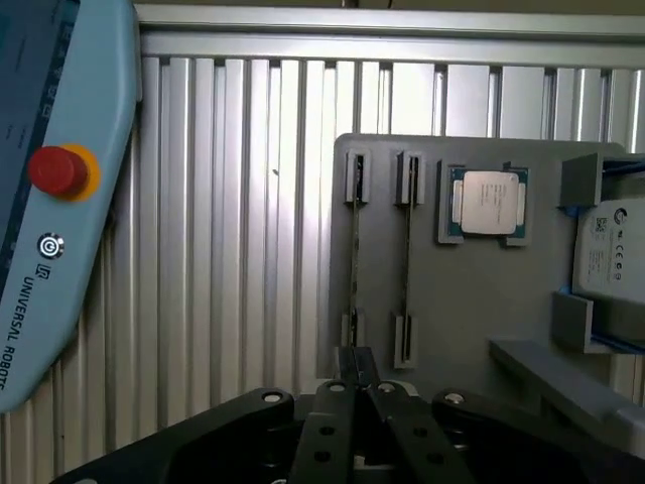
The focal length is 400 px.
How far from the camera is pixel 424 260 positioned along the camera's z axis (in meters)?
0.28

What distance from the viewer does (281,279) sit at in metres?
0.29

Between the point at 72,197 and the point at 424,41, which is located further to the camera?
the point at 424,41

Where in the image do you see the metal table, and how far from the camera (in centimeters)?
(243, 202), 29.1 centimeters

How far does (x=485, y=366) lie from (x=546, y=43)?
23.8 centimetres

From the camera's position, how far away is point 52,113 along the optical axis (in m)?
0.25

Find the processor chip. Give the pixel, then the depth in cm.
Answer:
(489, 200), 26.7 cm

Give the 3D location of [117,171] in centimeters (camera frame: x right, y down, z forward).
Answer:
(-13.4, -4.9, 25.9)

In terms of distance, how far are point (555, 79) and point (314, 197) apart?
0.20m

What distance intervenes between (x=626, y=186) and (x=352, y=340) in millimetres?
192

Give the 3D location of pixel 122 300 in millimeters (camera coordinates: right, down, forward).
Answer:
(-149, 41, 294)

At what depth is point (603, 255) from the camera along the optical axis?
24.9 cm

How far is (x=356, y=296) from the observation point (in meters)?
0.28

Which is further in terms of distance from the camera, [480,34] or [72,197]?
[480,34]

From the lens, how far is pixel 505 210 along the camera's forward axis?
0.877 ft

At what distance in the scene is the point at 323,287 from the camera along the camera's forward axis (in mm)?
294

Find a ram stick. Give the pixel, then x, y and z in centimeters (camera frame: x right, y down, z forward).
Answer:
(355, 257), at (2.3, 0.8, 27.9)

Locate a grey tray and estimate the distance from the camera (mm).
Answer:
(454,304), 284 mm

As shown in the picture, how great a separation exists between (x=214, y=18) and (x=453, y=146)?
0.633 feet

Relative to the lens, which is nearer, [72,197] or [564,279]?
[72,197]

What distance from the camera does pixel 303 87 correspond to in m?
0.29
